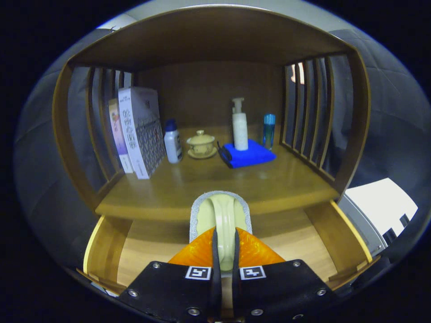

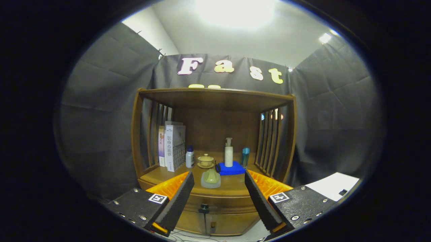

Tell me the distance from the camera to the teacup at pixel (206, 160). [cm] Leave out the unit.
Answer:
51.1
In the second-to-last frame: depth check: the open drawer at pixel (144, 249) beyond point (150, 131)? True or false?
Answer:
False
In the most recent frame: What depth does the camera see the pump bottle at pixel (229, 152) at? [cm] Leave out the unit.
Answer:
54.6
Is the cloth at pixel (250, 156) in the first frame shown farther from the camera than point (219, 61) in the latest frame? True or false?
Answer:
False
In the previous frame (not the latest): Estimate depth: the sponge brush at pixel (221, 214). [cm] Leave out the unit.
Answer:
14.6
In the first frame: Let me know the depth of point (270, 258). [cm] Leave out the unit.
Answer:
7.3
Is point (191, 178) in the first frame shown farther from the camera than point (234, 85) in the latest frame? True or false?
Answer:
False
